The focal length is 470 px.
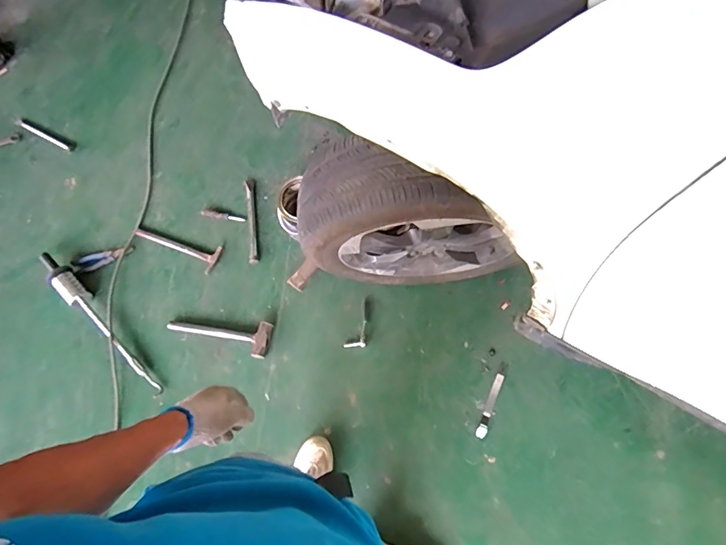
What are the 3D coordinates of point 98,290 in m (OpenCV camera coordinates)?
(-0.846, 0.058, 1.524)

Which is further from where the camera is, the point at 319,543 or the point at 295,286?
the point at 295,286

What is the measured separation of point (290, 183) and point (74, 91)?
98.9 centimetres

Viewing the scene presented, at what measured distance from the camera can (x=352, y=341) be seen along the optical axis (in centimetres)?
147.2

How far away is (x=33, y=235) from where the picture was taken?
1.591 m

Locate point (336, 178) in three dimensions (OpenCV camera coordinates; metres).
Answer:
(-0.057, -0.204, 1.016)

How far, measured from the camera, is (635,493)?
4.129 ft

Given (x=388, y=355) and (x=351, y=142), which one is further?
(x=388, y=355)

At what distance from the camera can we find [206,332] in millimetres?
1502

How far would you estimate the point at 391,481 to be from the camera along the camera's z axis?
133.0 centimetres

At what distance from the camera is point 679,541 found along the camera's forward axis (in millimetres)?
1208

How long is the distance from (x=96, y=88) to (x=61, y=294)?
839mm

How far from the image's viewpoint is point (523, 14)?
2.098 feet

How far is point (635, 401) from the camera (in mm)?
1400

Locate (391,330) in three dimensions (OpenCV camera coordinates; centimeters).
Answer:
(9.2, 18.4, 146.2)

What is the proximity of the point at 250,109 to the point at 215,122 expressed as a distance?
13.5 cm

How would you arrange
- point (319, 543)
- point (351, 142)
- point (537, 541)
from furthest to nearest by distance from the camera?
point (537, 541), point (351, 142), point (319, 543)

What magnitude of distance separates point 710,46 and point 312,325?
121.9cm

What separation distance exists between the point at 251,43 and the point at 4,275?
1248mm

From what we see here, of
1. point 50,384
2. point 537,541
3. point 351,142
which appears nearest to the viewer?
point 351,142

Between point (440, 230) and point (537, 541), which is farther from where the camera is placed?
point (537, 541)

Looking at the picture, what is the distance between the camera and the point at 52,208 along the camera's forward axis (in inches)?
64.71

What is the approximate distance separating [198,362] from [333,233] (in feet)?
2.288
